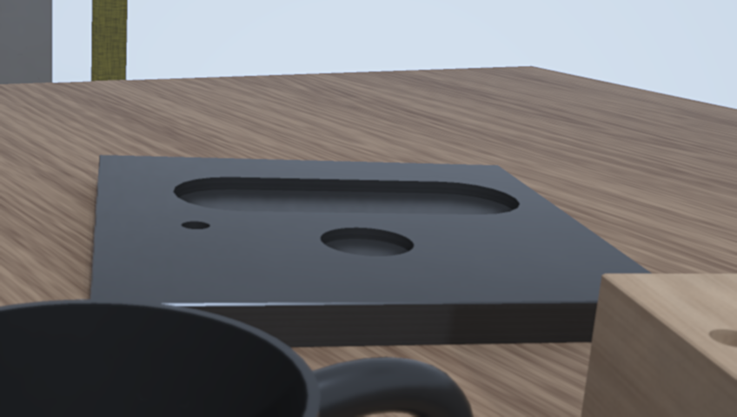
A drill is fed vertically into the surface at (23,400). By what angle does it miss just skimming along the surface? 5°.
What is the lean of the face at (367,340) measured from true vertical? 0°.
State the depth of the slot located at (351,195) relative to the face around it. 0.6 cm.
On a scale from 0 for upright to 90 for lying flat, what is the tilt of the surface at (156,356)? 3°.
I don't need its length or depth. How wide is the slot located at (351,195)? 5.4 cm.
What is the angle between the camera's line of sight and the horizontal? 15°.
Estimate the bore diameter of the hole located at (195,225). 1.1 cm.
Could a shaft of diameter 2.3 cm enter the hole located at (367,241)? Yes.
